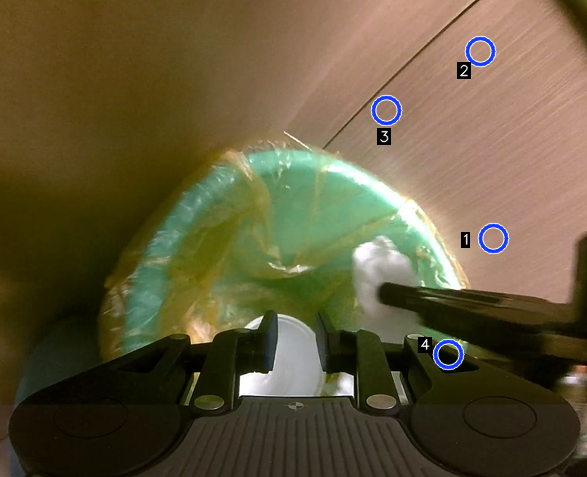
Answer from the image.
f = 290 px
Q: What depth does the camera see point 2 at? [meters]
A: 0.19 m.
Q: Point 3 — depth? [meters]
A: 0.28 m.
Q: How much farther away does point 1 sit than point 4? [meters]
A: 0.21 m.
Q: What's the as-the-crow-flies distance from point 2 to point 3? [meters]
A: 0.12 m.
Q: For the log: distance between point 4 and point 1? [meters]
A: 0.29 m.
